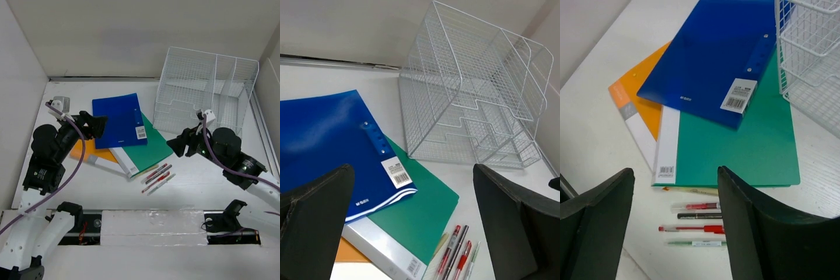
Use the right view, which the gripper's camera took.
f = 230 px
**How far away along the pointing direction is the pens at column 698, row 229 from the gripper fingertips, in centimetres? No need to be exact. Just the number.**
5

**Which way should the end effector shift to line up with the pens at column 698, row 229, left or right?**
right

